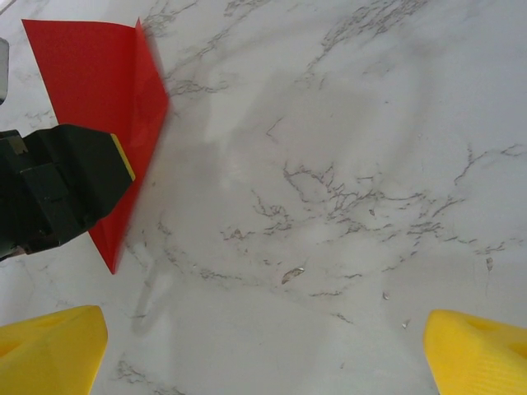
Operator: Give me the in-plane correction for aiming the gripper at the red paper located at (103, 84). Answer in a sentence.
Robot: Slide 13.2 centimetres left and 4.9 centimetres up.
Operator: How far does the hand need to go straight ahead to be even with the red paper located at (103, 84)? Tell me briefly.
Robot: 20.4 centimetres ahead.
